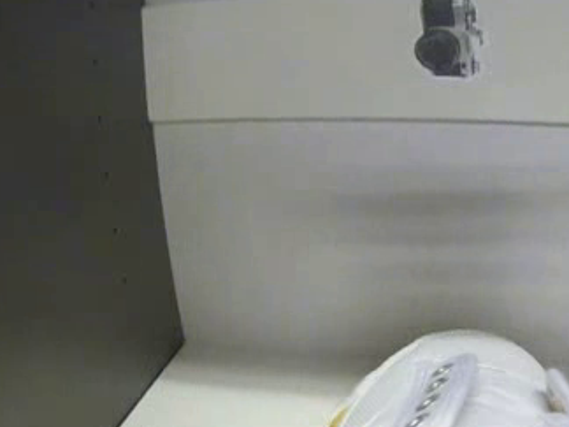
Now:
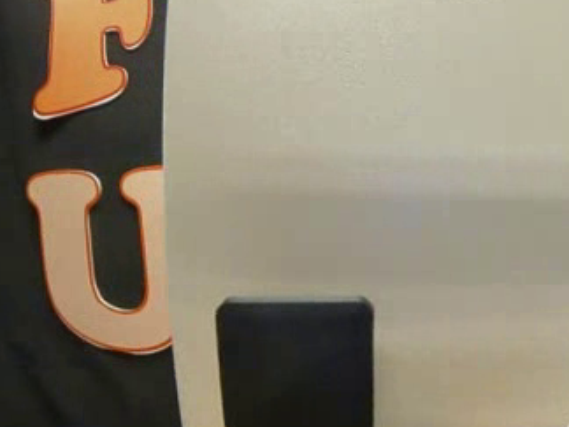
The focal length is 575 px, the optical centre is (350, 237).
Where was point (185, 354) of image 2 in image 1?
moved
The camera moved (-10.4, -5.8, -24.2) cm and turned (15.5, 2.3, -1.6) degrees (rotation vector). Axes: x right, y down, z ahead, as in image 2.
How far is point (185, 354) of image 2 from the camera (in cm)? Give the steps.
In image 1: it moved, so can't triangulate
Estimated depth ≈ 13.6 cm
